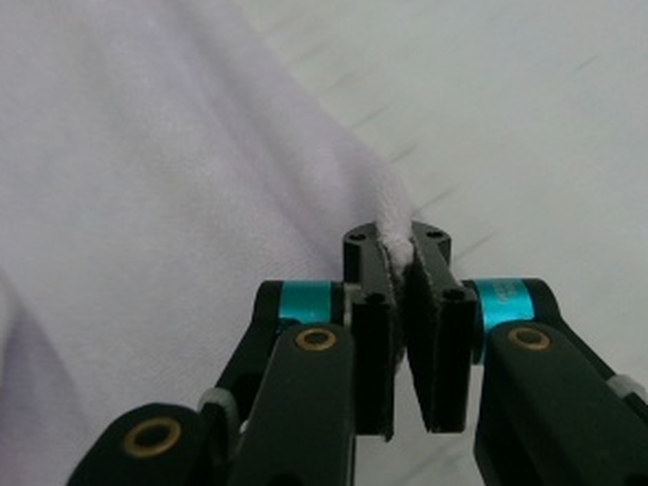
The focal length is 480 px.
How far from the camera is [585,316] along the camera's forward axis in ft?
0.42

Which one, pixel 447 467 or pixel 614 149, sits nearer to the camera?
pixel 447 467

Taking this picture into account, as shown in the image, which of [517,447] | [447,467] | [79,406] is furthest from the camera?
[79,406]

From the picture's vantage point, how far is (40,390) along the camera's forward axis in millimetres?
146

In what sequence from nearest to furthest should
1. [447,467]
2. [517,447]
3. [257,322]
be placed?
1. [517,447]
2. [257,322]
3. [447,467]

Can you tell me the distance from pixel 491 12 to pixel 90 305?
0.594ft

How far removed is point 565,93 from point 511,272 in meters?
0.07

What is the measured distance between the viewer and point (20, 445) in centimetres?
12.6

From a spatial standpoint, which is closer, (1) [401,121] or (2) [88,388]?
(2) [88,388]

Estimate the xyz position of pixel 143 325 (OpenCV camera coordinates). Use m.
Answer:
(-0.057, 0.026, 0.153)

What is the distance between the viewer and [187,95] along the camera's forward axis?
19.1cm

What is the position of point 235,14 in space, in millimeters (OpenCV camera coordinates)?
(-37, -97, 202)

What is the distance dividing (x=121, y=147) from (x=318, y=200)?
0.273 feet

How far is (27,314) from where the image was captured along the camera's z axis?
0.16m

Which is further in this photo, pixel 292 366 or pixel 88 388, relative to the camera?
pixel 88 388

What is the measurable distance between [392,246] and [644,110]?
110 millimetres

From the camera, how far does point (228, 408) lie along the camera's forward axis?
0.07 m

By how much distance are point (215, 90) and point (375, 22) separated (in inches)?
2.73

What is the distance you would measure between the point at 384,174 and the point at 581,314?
0.07 metres

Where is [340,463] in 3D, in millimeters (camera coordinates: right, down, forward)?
(2, 23, 49)

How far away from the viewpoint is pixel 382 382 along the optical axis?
0.08m

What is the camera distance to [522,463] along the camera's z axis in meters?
0.06

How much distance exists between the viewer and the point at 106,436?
0.184ft
